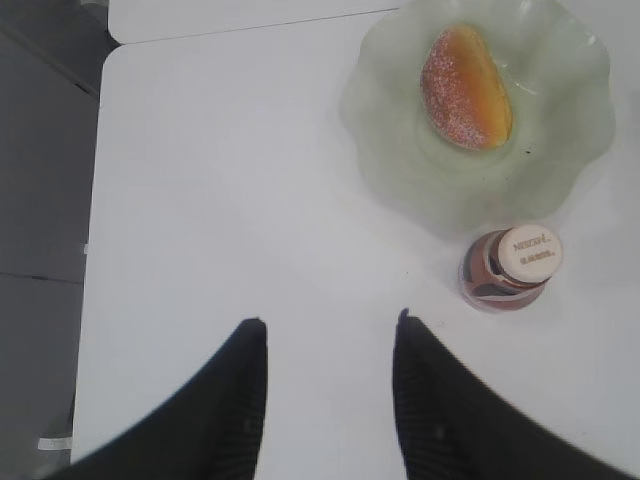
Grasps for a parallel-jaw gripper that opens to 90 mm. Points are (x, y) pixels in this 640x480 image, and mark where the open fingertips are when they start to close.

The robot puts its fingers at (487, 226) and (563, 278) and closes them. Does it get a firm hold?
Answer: Yes

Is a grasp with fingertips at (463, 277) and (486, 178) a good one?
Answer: No

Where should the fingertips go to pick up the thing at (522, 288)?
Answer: [[478, 229], [542, 308]]

